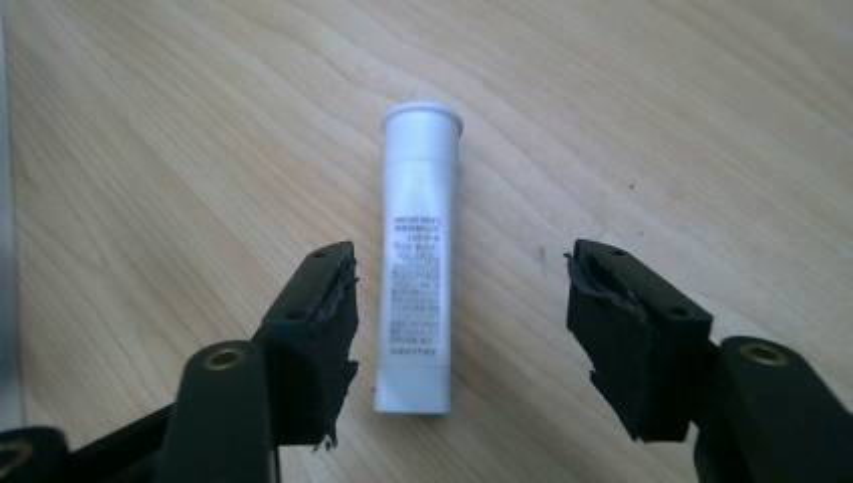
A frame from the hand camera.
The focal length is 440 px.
### What's the span of the white tube at 417,264 along its longest direction? A rough figure will do.
3 in

### what is distance of the wooden table at 652,121 to the camera
A rough figure will do.
6 in

### Quick one: is the white tube at 417,264 under 1.8 in wide?
yes

### How far does the camera sit from the white tube at 417,264? A rough figure will do.
5 in

